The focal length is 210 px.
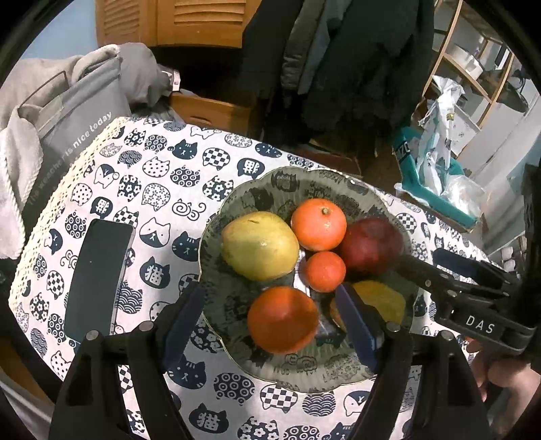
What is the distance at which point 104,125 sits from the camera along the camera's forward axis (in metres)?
0.263

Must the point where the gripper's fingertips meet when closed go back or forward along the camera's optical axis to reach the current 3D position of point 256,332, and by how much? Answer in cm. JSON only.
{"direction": "forward", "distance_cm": 3.4}

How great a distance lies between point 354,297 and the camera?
0.312ft

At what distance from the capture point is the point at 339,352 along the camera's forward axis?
19.9cm

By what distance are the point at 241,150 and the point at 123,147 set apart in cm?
19.9

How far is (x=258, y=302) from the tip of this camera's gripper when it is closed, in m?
0.055

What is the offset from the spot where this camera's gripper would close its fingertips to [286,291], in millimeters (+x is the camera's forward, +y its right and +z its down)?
(49, 16, 21)

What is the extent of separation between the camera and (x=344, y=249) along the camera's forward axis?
0.703ft

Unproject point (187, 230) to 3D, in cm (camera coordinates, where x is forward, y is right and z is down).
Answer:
(23.9, -9.9, 0.3)

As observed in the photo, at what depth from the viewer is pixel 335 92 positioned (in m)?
0.363

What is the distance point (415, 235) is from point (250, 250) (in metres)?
0.261

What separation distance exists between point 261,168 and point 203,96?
24.14 inches

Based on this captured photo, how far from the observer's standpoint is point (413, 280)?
12.6 centimetres

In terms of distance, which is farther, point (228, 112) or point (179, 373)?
point (228, 112)

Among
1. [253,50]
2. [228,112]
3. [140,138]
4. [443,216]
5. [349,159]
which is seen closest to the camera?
[140,138]

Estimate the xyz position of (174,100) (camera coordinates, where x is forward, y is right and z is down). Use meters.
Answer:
(0.614, -0.356, -0.479)

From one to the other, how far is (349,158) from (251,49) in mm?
499

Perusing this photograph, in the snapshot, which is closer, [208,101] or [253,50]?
[253,50]

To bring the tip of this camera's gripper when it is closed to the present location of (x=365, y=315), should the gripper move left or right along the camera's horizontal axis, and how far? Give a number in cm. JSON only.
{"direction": "right", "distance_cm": 4.3}

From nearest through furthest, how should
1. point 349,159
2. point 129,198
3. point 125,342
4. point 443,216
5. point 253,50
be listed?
point 125,342 < point 129,198 < point 253,50 < point 443,216 < point 349,159

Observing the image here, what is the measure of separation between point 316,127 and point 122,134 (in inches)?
16.25

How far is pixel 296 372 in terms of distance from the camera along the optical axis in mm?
182

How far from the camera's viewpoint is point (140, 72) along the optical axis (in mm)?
374

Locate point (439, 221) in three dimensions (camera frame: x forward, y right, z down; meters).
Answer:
(0.295, 0.324, -0.012)

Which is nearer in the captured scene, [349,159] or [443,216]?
[443,216]

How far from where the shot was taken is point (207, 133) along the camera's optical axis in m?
0.286
